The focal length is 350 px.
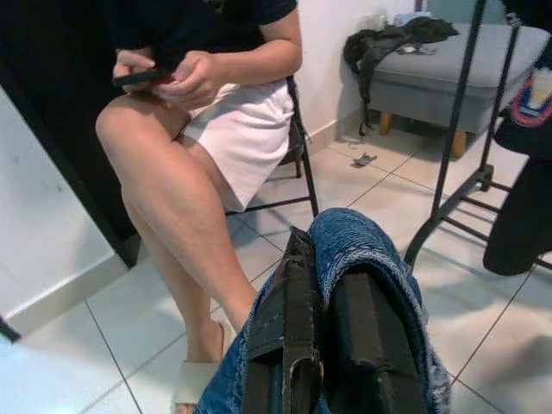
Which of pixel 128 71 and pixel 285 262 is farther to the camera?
pixel 128 71

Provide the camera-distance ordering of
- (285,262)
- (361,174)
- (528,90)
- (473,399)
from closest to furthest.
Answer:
(285,262), (528,90), (473,399), (361,174)

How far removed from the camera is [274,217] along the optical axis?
1.130m

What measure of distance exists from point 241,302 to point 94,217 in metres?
0.625

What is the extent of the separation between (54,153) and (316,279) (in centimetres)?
98.5

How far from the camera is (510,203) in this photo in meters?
0.657

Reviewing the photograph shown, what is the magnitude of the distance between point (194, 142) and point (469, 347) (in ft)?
2.367

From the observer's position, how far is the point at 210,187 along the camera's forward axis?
1.891 feet

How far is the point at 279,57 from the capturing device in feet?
2.361

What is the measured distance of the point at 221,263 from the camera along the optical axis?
54.6 centimetres

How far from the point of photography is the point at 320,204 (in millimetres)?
1146

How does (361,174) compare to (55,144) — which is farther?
(361,174)

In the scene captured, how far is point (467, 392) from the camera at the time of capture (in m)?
0.688

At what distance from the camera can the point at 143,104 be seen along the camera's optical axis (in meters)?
0.587

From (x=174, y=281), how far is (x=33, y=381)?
54.3 cm

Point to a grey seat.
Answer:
(431, 60)

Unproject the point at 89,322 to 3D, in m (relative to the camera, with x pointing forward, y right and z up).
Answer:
(0.957, -0.516, -0.321)

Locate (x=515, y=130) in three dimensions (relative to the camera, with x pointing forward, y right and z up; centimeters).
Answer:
(50.5, 34.5, 10.8)
